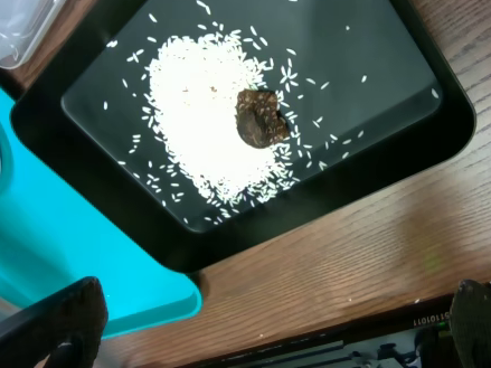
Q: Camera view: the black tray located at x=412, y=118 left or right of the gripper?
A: right
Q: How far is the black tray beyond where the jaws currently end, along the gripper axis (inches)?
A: 6.3
